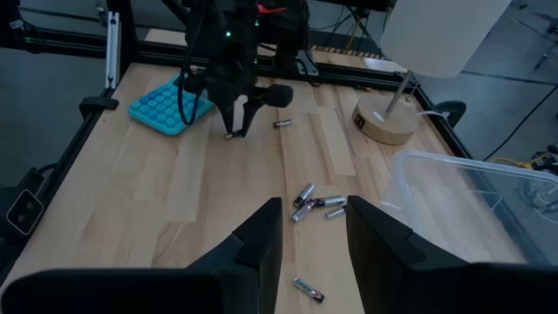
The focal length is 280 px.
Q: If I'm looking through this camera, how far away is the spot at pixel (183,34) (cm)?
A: Looking through the camera, the spot at pixel (183,34) is about 76.4 cm away.
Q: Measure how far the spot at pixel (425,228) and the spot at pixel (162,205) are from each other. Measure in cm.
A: As the crow flies, the spot at pixel (425,228) to the spot at pixel (162,205) is 41.8 cm.
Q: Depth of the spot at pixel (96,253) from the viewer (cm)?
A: Relative to the camera, the spot at pixel (96,253) sits at a depth of 34.8 cm.
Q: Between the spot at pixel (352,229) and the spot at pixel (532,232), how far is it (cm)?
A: The estimated distance from the spot at pixel (352,229) to the spot at pixel (532,232) is 52.9 cm.
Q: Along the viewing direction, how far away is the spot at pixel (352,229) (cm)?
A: The spot at pixel (352,229) has a depth from the camera of 9.5 cm.
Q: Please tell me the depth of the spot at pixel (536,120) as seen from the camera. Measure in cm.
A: The z-distance from the camera to the spot at pixel (536,120) is 265.0 cm.
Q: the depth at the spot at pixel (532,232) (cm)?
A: The spot at pixel (532,232) is at a depth of 45.2 cm.
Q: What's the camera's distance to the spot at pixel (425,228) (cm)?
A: The camera's distance to the spot at pixel (425,228) comes out to 46.9 cm.
